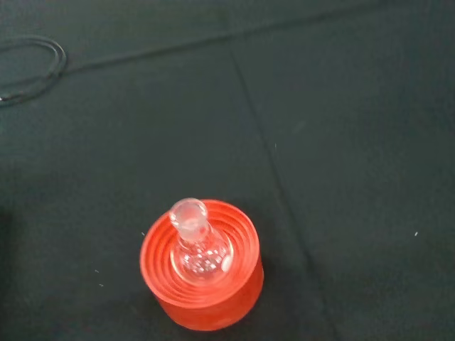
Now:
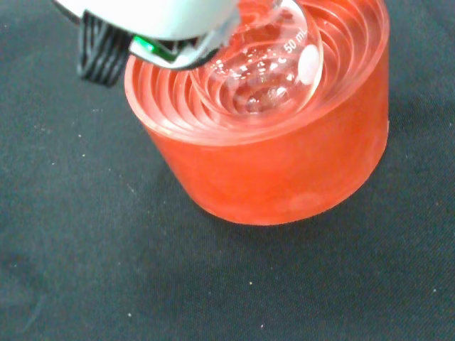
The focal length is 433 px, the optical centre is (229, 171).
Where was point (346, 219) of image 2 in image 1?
[243, 327]
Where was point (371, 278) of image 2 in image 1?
out of view
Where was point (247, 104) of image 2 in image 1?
[198, 276]
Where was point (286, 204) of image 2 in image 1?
[216, 323]
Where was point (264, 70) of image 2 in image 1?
[207, 266]
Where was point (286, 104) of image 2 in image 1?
[216, 278]
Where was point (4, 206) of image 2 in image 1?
[57, 318]
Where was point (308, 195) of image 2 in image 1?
[226, 319]
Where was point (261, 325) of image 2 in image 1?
out of view
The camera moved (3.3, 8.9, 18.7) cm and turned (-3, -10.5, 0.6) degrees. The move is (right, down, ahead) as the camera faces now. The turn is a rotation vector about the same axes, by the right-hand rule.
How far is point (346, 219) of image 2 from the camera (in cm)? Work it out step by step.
Match in image 1: (243, 327)
Lens distortion: small
Corrected for the turn = (243, 327) rotated by (3, 10.5, -0.6) degrees = (324, 304)
Parallax in y = 304 - 219 = 85 px
Pixels from centre = 304 - 171 = 133 px
Depth = (focal length * move down - pixels from centre * move ahead) / parallax = (433 * 8.9 - 133 * 18.7) / 85 = (3853.7 - 2487.1) / 85 = 1366.6 / 85 = 16.1 cm
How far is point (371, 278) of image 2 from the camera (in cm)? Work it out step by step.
Match in image 1: out of view, so can't triangulate
Estimated depth ≈ 14.4 cm
